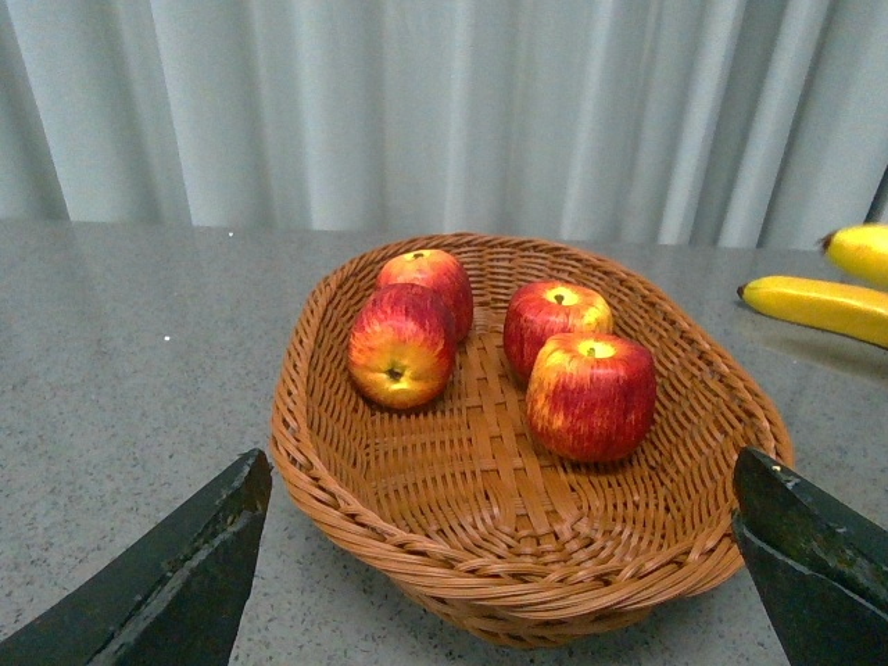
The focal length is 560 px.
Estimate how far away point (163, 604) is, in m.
0.067
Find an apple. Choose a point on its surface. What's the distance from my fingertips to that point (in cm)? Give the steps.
Where the fingertips would meet: pixel (492, 457), depth ≈ 10.2 cm
Apple: pixel (593, 380), depth ≈ 27.0 cm
Ahead = object depth − fingertip depth = 27.0 − 10.2 = 16.8 cm
Right of the fingertips ≈ 6.4 cm
Down from the fingertips ≈ -0.2 cm
Straight-line distance = √(ahead² + right² + down²) = √(16.8² + 6.4² + (-0.2)²) = 18.0 cm
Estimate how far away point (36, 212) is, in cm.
68.1
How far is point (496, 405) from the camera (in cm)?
35.1
